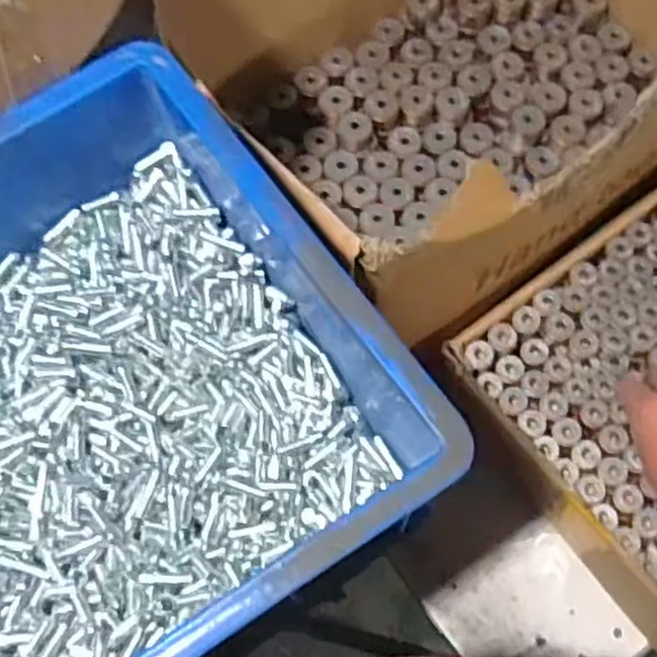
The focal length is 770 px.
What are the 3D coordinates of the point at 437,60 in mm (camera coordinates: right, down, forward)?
(117, -278, 816)

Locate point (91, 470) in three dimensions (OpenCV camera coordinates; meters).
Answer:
(-0.136, 0.083, 0.457)

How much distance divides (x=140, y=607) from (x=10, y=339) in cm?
17.8

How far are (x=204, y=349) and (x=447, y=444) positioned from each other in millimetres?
188

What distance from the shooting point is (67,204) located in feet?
1.619

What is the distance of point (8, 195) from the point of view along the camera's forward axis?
0.459 m

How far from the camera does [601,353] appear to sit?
64.1 cm

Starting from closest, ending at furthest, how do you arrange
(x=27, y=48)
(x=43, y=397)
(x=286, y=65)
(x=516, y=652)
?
(x=27, y=48)
(x=43, y=397)
(x=516, y=652)
(x=286, y=65)

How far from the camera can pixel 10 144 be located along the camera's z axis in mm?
430

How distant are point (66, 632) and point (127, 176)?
0.270 meters

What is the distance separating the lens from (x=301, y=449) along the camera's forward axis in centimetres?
44.4

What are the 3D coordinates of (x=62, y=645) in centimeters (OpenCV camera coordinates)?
(-14.0, 17.0, 41.6)

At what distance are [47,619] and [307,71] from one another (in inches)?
23.09

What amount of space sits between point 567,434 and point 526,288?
0.416 ft

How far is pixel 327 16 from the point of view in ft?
2.555

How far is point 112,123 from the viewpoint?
1.523 feet

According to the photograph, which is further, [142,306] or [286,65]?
[286,65]

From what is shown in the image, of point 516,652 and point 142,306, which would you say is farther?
point 516,652

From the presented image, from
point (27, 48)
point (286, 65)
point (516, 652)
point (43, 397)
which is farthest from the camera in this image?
point (286, 65)

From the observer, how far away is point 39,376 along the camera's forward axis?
1.557 ft

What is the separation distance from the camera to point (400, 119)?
0.798 m

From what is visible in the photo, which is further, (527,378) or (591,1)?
(591,1)

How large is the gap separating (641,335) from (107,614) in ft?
1.497
